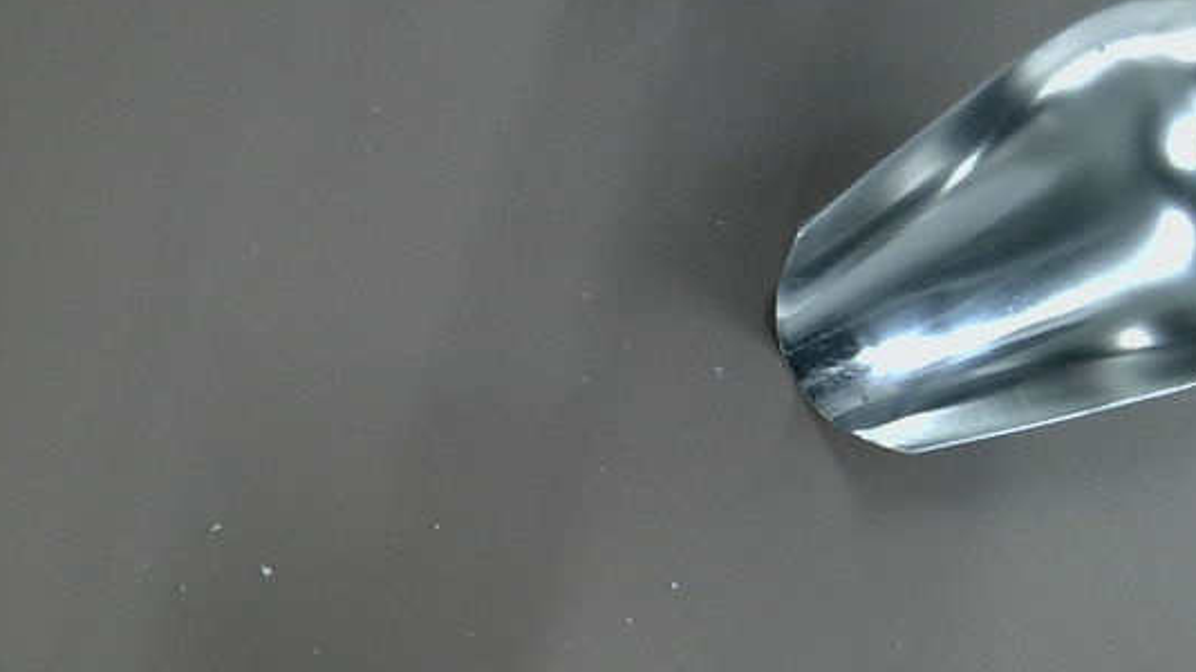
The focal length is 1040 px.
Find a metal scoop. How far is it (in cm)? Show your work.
Location: (1033, 267)
Edge pixels: (990, 80), (1075, 415)
Span in pixels = √((1075 - 990)² + (415 - 80)²) = 346 px
Physical span ≈ 9.5 cm
Distance from the camera = focal length · physical span / span in pixels = 1040 · 9.5 / 346 = 28.6 cm
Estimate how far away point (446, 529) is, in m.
0.303
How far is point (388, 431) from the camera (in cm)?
30.4
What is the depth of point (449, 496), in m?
0.303
